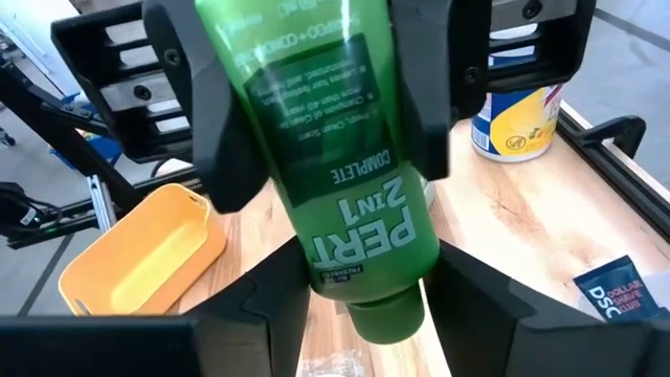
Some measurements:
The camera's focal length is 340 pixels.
(1) Scanning the image like a line of Arabic text, which would you come to first, the blue packet at x=612, y=287 or the green bottle at x=306, y=52?
A) the green bottle B) the blue packet
Solution: B)
(2) With y growing downward, would a filter keeping objects whose y is smaller than the y of the blue packet at x=612, y=287 keep the green bottle at x=306, y=52?
A) no B) yes
Solution: B)
(3) If a scanner bar swept this photo starting at its right side, which would it pass over sooner, the blue packet at x=612, y=287 or the green bottle at x=306, y=52?
A) the blue packet B) the green bottle
Solution: A)
(4) At a constant speed, which of the blue packet at x=612, y=287 or the green bottle at x=306, y=52 would the camera reach sooner if heading straight for it?
A) the blue packet B) the green bottle
Solution: B)
